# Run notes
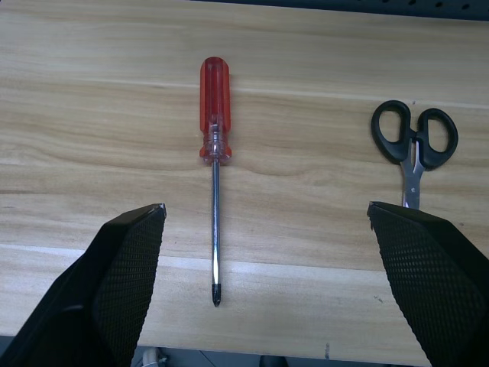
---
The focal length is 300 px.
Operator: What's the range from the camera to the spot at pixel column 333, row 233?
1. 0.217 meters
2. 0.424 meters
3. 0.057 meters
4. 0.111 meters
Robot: 1.
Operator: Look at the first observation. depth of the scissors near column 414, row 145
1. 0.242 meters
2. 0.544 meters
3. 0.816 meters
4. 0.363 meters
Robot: 1.
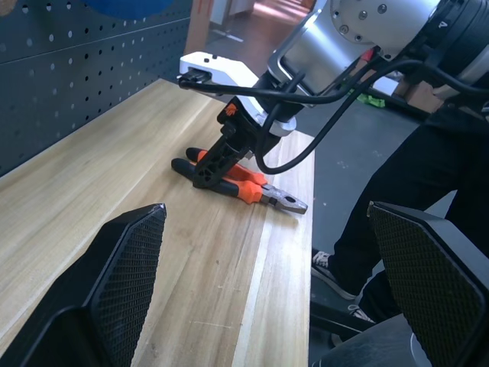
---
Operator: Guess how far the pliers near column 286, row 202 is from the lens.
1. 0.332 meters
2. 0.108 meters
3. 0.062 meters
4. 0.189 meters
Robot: 1.
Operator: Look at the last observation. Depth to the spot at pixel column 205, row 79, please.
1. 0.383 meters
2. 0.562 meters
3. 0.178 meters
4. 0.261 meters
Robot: 4.
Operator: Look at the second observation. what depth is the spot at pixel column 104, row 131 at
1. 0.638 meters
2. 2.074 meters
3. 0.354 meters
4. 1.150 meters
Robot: 3.
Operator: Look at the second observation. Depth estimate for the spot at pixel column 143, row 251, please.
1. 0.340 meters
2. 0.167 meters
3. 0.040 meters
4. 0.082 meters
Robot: 4.
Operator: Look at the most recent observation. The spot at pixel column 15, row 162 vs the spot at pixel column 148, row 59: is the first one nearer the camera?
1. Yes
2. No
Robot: 1.
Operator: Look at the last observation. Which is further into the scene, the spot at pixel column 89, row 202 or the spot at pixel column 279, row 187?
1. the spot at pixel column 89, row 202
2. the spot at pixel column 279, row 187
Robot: 2.
